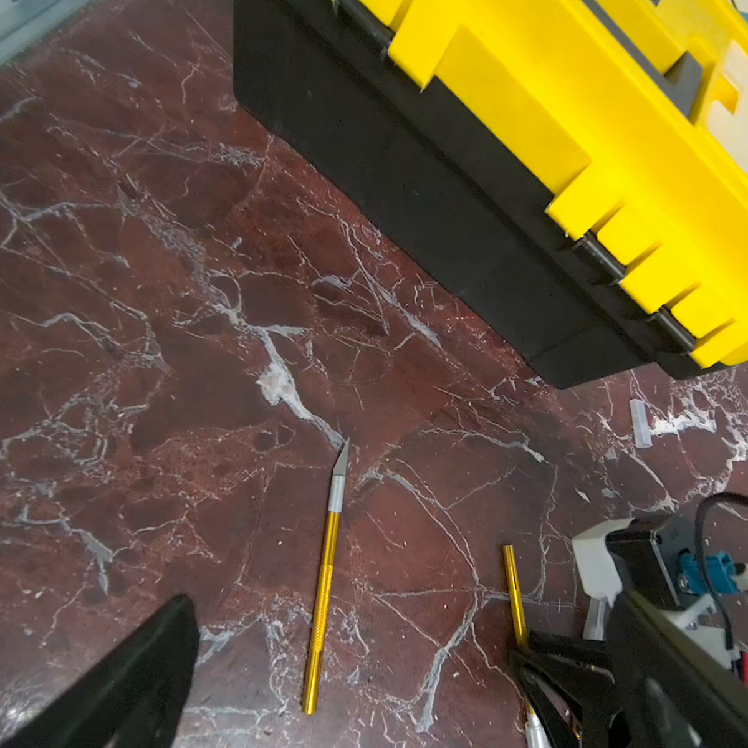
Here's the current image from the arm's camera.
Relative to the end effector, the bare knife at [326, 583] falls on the left.
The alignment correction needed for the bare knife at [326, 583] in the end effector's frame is 4.2 cm left and 11.9 cm down.
